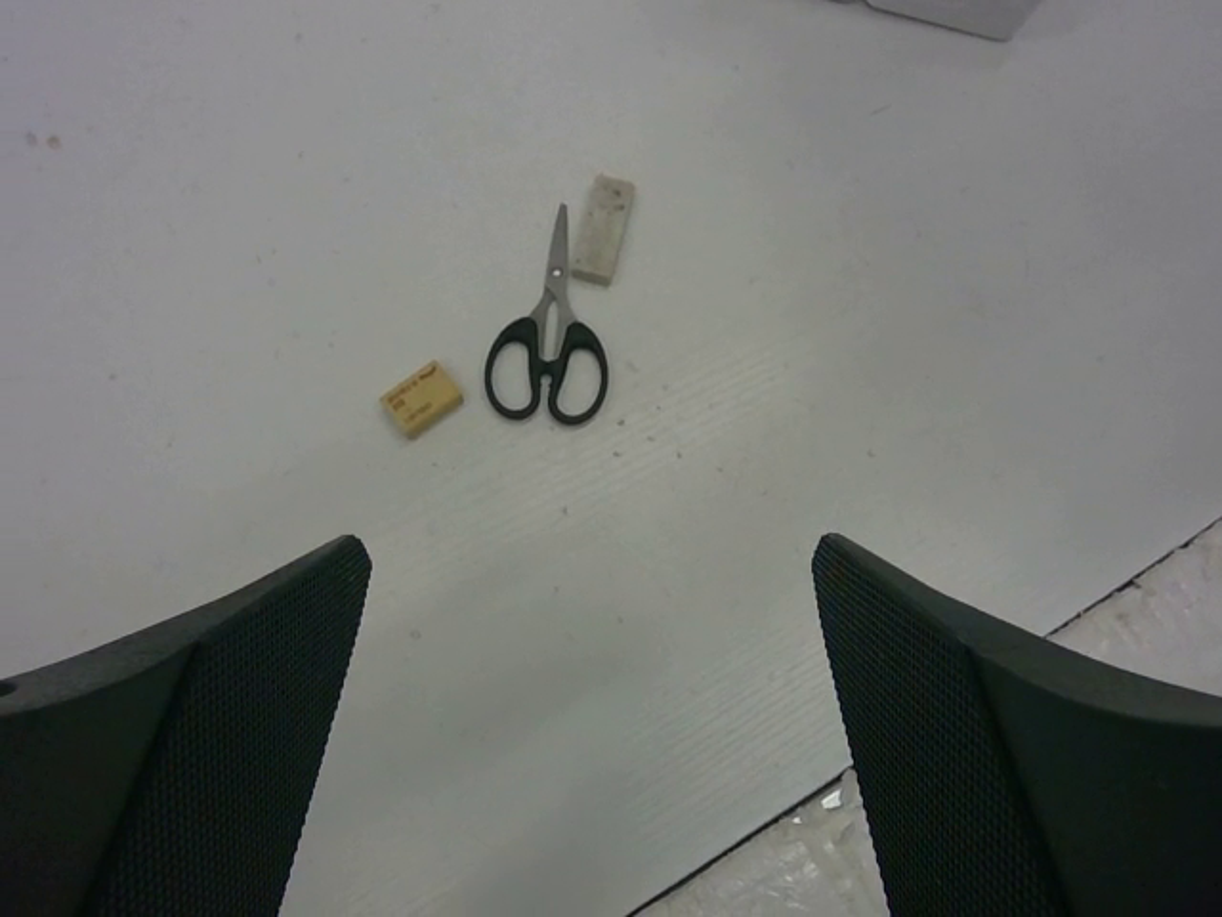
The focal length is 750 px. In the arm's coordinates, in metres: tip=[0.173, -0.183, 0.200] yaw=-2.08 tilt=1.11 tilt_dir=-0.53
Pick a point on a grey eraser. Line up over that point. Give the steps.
Grey eraser: pixel (602, 232)
Where the gripper would land: (581, 632)
Gap right in the image ≈ 0.008 m
Gap up in the image ≈ 0.192 m
Image right, in the arm's axes = (cos(yaw), sin(yaw)) = (cos(-2.08), sin(-2.08)) = (-0.487, -0.873)
Image up, in the arm's axes = (-sin(yaw), cos(yaw)) = (0.873, -0.487)
Move = gap right × image right + gap up × image up = 0.008 × (-0.487, -0.873) + 0.192 × (0.873, -0.487) = (0.164, -0.100) m
New position = tip + move = (0.173, -0.183) + (0.164, -0.100) = (0.337, -0.283) m
Distance to move = √(0.164² + (-0.100)²) = 0.192 m
Already lined up (within 0.02 m)? 0.192 ≥ 0.02, so no
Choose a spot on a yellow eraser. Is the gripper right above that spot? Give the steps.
Yellow eraser: pixel (421, 402)
Where the gripper would land: (581, 632)
Gap right in the image ≈ -0.075 m
Gap up in the image ≈ 0.103 m
Image right, in the arm's axes = (cos(yaw), sin(yaw)) = (cos(-2.08), sin(-2.08)) = (-0.487, -0.873)
Image up, in the arm's axes = (-sin(yaw), cos(yaw)) = (0.873, -0.487)
Move = gap right × image right + gap up × image up = -0.075 × (-0.487, -0.873) + 0.103 × (0.873, -0.487) = (0.126, 0.015) m
New position = tip + move = (0.173, -0.183) + (0.126, 0.015) = (0.299, -0.168) m
Distance to move = √(0.126² + 0.015²) = 0.127 m
Lined up (within 0.02 m)? 0.127 ≥ 0.02, so no
